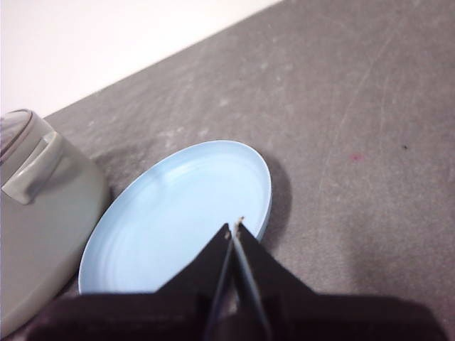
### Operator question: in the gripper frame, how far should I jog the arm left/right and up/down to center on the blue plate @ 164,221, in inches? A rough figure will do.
left 3; down 4

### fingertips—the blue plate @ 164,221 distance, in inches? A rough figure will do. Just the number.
8

